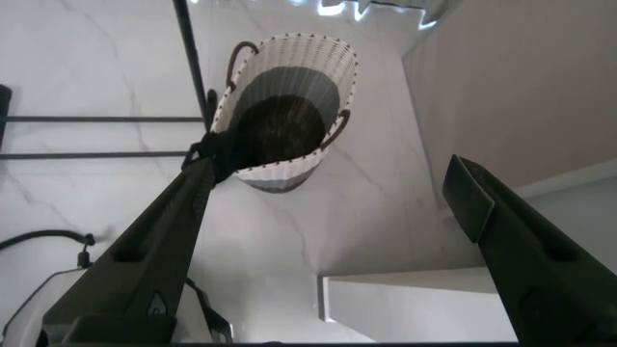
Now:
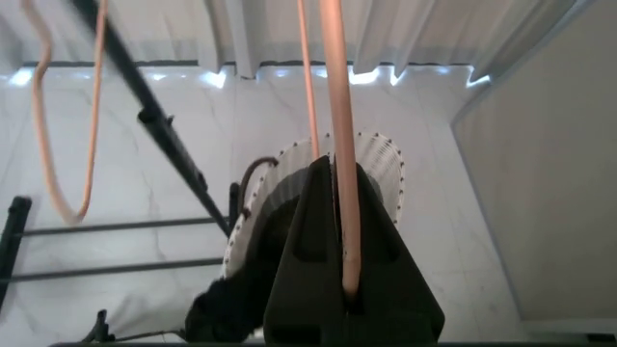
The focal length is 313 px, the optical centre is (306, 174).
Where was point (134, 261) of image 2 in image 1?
[119, 150]
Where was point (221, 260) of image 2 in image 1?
hidden
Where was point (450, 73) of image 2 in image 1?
[406, 14]
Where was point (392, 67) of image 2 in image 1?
[357, 3]
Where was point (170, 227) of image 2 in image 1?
[151, 123]
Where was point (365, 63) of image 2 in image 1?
out of view
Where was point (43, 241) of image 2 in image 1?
[29, 127]
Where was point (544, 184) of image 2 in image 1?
[465, 102]
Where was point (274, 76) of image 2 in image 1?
[248, 0]
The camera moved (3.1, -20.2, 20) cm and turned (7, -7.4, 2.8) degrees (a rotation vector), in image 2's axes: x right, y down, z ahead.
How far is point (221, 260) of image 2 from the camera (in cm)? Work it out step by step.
In image 1: hidden, so can't triangulate
Depth: about 102.7 cm
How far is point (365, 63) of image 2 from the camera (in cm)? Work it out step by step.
In image 1: out of view, so can't triangulate
Depth: about 134.4 cm
